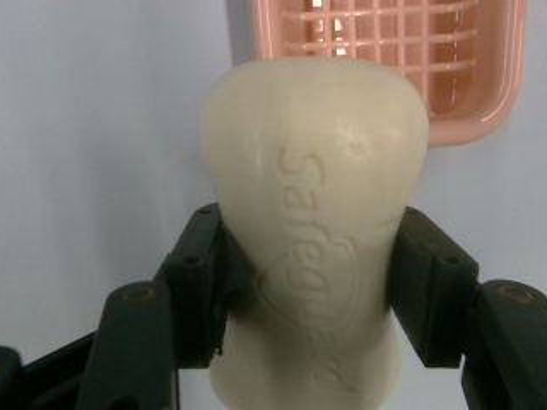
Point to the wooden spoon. not visible
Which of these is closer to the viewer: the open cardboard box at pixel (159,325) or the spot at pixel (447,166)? no open cardboard box in view
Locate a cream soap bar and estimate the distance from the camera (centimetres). (311,214), 7.6 cm
